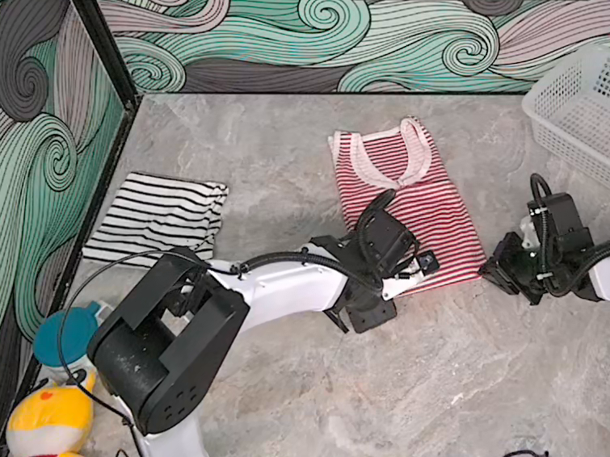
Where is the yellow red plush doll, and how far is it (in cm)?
(60, 406), 76.3 cm
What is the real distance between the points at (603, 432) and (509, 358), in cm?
15.6
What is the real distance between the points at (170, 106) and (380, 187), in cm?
48.7
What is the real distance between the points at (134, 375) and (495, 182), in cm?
75.8
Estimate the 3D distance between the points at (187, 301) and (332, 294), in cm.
16.9
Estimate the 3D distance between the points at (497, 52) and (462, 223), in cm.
38.8
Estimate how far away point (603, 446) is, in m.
0.804
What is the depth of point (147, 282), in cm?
50.1
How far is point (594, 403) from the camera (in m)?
0.840
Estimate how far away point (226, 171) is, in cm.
111.1
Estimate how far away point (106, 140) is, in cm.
119.1
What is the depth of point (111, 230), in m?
1.005
